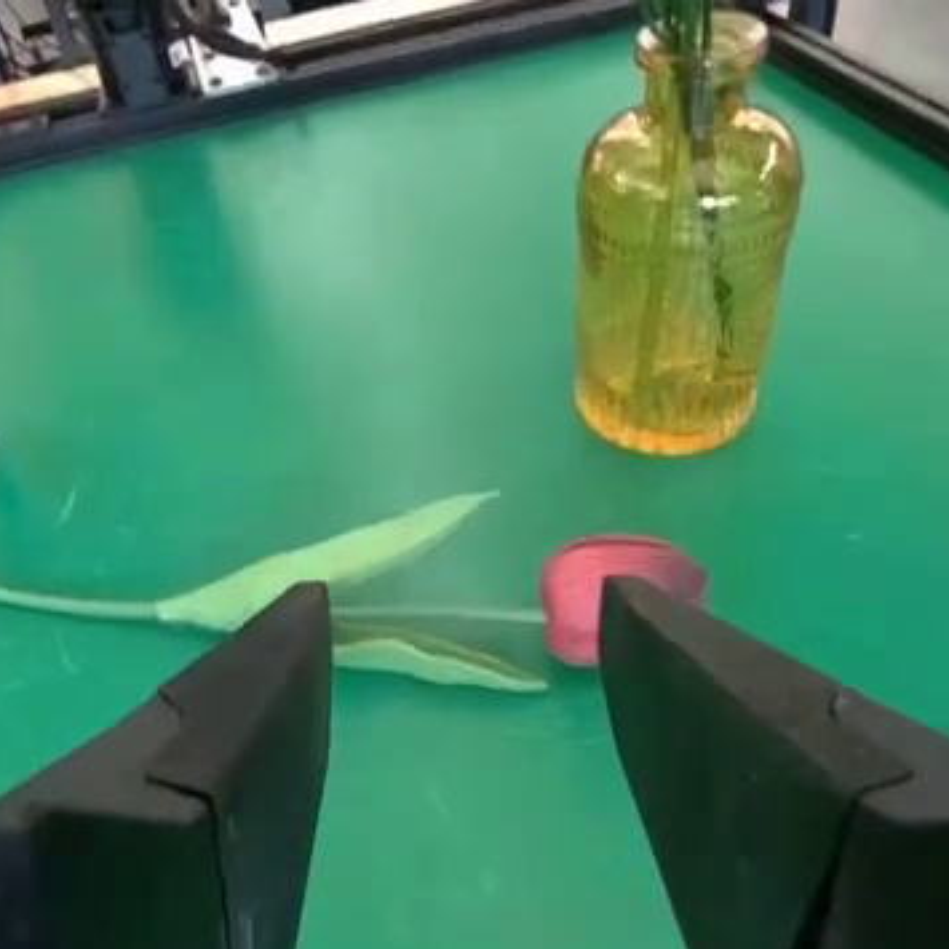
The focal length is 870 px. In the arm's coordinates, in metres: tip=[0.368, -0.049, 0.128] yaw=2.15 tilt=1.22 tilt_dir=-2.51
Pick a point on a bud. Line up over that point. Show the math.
Bud: at (576, 584)
Where the gripper would land: below the image
Gap right in the image ≈ 0.033 m
Gap up in the image ≈ 0.087 m
Image right, in the arm's axes = (cos(yaw), sin(yaw)) = (cos(2.15), sin(2.15)) = (-0.547, 0.837)
Image up, in the arm's axes = (-sin(yaw), cos(yaw)) = (-0.837, -0.547)
Move = gap right × image right + gap up × image up = 0.033 × (-0.547, 0.837) + 0.087 × (-0.837, -0.547) = (-0.091, -0.020) m
New position = tip + move = (0.368, -0.049) + (-0.091, -0.020) = (0.277, -0.069) m
Distance to move = √((-0.091)² + (-0.020)²) = 0.093 m
Lined up already (within 0.02 m)? 0.093 ≥ 0.02, so no
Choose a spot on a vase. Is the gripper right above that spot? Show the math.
Vase: at (688, 255)
Where the gripper would land: below the image
Gap right in the image ≈ 0.075 m
Gap up in the image ≈ 0.153 m
Image right, in the arm's axes = (cos(yaw), sin(yaw)) = (cos(2.15), sin(2.15)) = (-0.547, 0.837)
Image up, in the arm's axes = (-sin(yaw), cos(yaw)) = (-0.837, -0.547)
Move = gap right × image right + gap up × image up = 0.075 × (-0.547, 0.837) + 0.153 × (-0.837, -0.547) = (-0.169, -0.021) m
New position = tip + move = (0.368, -0.049) + (-0.169, -0.021) = (0.199, -0.070) m
Distance to move = √((-0.169)² + (-0.021)²) = 0.170 m
Lined up (within 0.02 m)? 0.170 ≥ 0.02, so no
